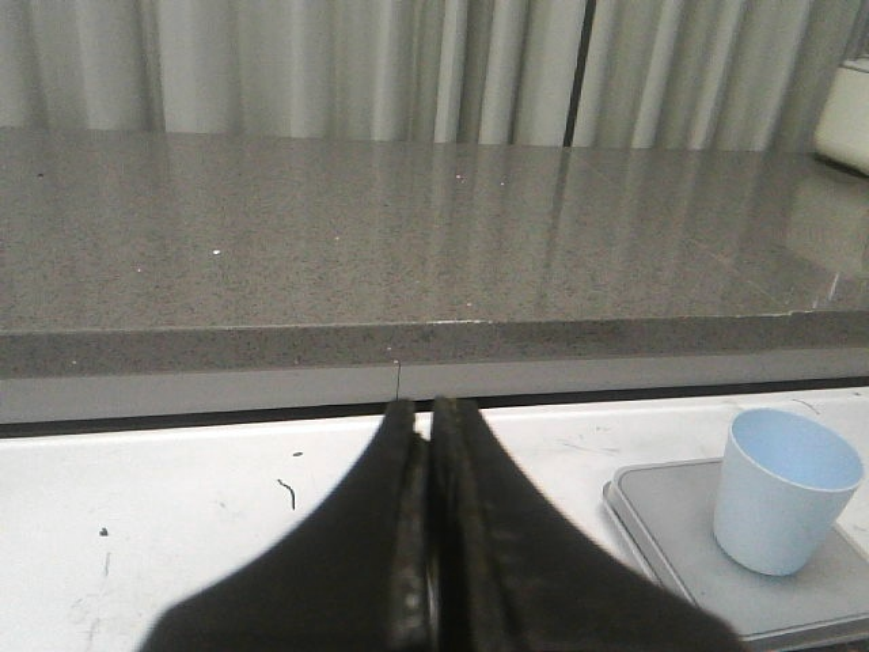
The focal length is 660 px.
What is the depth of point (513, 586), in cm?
6.3
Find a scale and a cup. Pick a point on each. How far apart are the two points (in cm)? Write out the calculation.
Scale: pixel (659, 503), depth ~ 46.9 cm
Cup: pixel (804, 458), depth ~ 42.0 cm
Difference in the image plane ~ 8.6 cm
Depth difference = 46.9 - 42.0 = 4.9 cm
Total distance = sqrt(difference in the image plane**2 + depth difference**2) = sqrt(8.6**2 + 4.9**2) = 9.9 cm
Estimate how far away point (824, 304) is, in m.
0.656
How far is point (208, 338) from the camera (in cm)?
53.3
